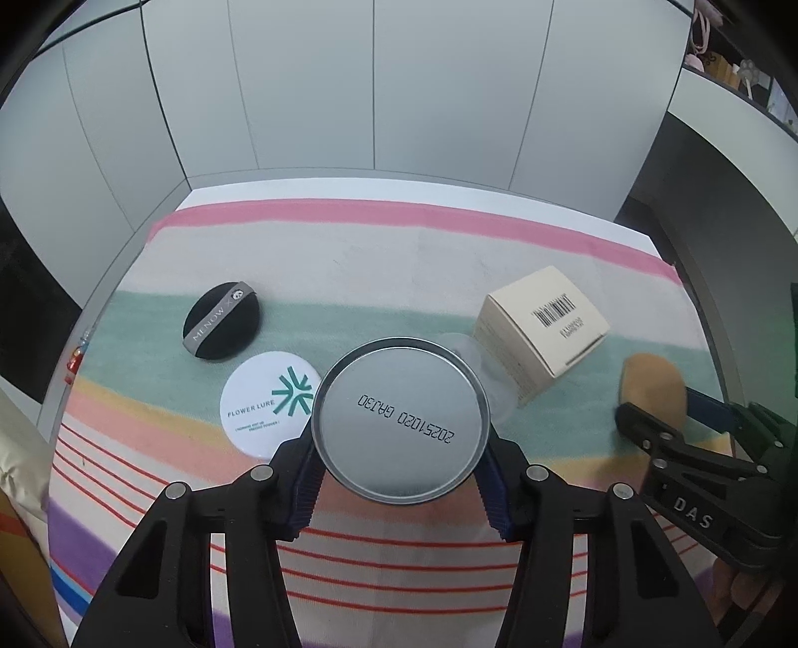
For a 70 mm opening, is the can at (400, 419) narrow enough?
1) No
2) Yes
2
distance camera the can at (400, 419)
1) 133 mm
2) 93 mm
2
